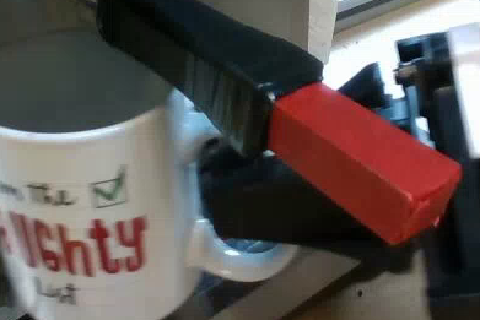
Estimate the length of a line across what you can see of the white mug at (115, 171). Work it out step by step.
Actual size ≈ 11.9 cm
Edge pixels: (61, 32), (171, 311)
Size in the image = √((171 - 61)² + (311 - 32)²) = 300 px
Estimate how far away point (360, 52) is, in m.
0.619
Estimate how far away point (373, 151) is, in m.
0.175
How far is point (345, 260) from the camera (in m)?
0.382
